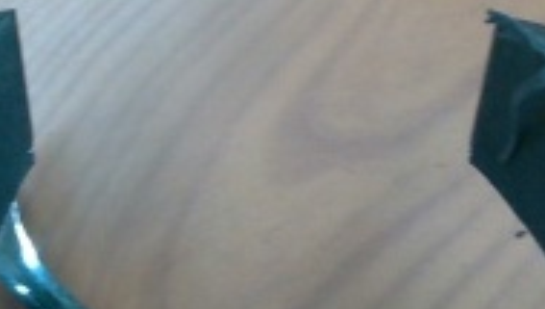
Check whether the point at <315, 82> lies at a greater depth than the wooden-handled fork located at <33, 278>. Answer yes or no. Yes.
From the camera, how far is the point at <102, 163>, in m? 0.135 m.
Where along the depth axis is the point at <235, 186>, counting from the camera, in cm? 14.4 cm.
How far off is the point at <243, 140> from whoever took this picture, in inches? 5.8 in.
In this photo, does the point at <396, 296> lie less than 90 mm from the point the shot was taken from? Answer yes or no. No.
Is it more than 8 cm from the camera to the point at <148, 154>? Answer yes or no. Yes.
